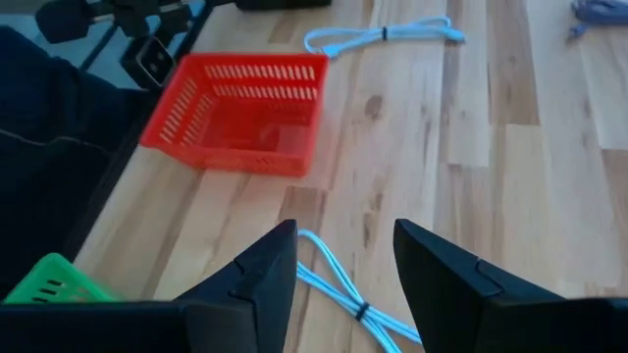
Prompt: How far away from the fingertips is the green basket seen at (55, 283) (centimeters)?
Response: roughly 25.2 centimeters

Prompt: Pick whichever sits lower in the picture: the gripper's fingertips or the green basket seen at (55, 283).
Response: In the picture, the green basket seen at (55, 283) appears lower than the gripper's fingertips.

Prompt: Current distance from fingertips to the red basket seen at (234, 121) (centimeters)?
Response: 27.0 centimeters in a straight line.

